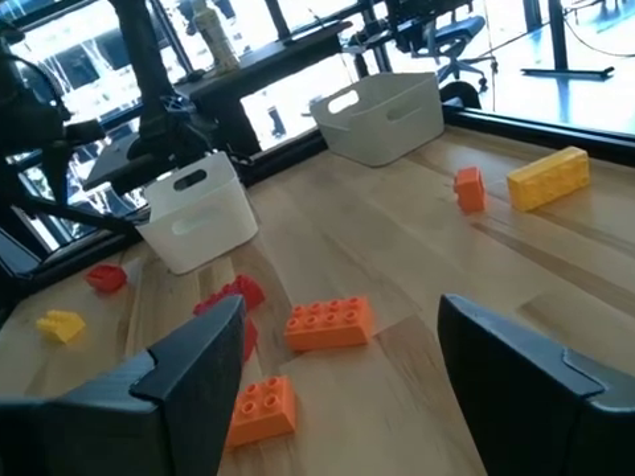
<question>Which is it in the photo: is the orange brick at (470, 189) up or down from the orange block at (328, 324)?</question>
<answer>up</answer>
<question>Would you say the yellow block at (554, 176) is farther from the viewer than the red block at (105, 277), or closer to the viewer?</question>
<answer>closer</answer>
<question>To get to the red block at (105, 277), must the yellow block at (554, 176) move right or left in the picture?</question>
<answer>left</answer>
<question>Against the orange brick at (470, 189), is the orange block at (328, 324) positioned right or left in this shot?</question>
<answer>left</answer>
